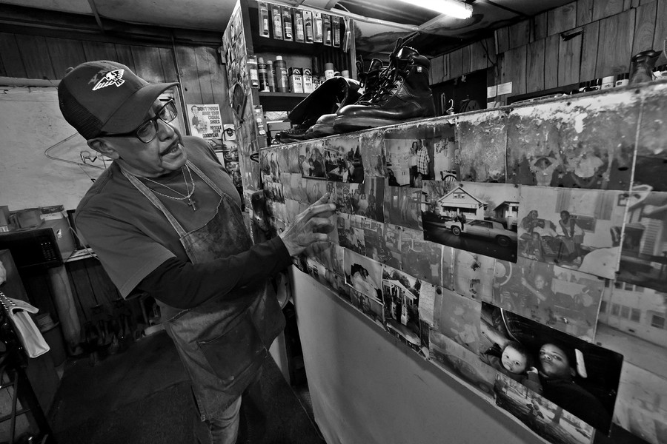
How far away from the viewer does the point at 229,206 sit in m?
1.28

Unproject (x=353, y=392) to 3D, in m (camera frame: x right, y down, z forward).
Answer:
(0.08, 0.69, 1.19)

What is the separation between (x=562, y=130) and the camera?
0.36 m

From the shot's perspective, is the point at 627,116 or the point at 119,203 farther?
the point at 119,203

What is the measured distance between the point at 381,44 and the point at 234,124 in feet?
6.04

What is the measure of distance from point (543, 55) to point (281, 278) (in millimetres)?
3698

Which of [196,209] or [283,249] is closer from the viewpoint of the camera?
[283,249]

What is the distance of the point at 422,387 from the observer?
0.81 m

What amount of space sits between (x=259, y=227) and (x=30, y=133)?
7.70 ft

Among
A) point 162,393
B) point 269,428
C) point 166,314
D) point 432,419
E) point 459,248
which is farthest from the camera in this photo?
point 162,393

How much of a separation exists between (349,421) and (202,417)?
0.62 m

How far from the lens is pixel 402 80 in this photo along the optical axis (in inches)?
33.7

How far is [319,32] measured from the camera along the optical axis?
2170 mm

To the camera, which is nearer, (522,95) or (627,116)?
(627,116)

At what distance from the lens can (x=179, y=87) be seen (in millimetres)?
2799

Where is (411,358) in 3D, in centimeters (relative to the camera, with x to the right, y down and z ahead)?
(22, 38, 83)

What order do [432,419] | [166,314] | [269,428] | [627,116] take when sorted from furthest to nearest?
[269,428] > [166,314] > [432,419] > [627,116]

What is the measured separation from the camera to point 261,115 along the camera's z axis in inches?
74.6

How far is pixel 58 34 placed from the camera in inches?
93.9

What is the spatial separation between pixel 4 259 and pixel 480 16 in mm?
4619

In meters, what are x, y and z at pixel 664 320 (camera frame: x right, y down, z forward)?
(0.36, 0.11, 0.32)

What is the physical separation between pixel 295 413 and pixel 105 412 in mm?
1358

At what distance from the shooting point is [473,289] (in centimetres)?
51
